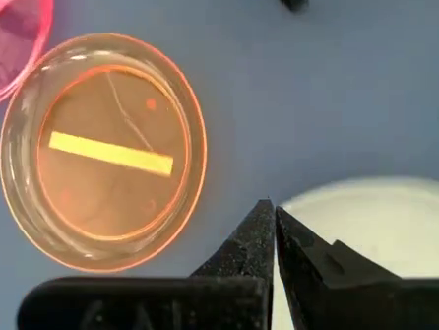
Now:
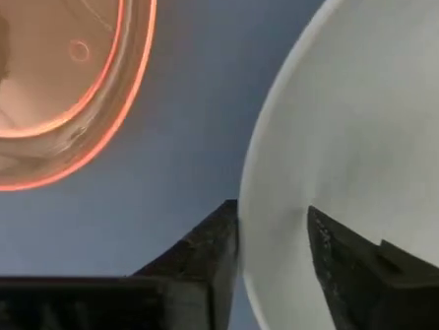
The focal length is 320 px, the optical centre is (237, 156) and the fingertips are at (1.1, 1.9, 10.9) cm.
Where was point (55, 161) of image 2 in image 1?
[133, 257]
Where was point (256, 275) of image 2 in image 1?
out of view
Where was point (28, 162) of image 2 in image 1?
[118, 255]
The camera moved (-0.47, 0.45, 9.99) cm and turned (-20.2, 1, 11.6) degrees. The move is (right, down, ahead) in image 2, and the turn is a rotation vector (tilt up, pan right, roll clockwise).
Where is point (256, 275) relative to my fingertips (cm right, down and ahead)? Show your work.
Match in image 1: out of view, so can't triangulate
Depth ≈ 11.3 cm
Right of the camera = (x − centre x) × depth / focal length = (256 − 237) × 11.3 / 320 = 0.7 cm
Down from the camera = (y − centre y) × depth / focal length = (275 − 156) × 11.3 / 320 = 4.2 cm
From the fingertips = (right, down, depth) − fingertips = (0.7, 4.2, 11.3) − (1.1, 1.9, 10.9) = (-0.4, 2.3, 0.4) cm
Between the fingers? no
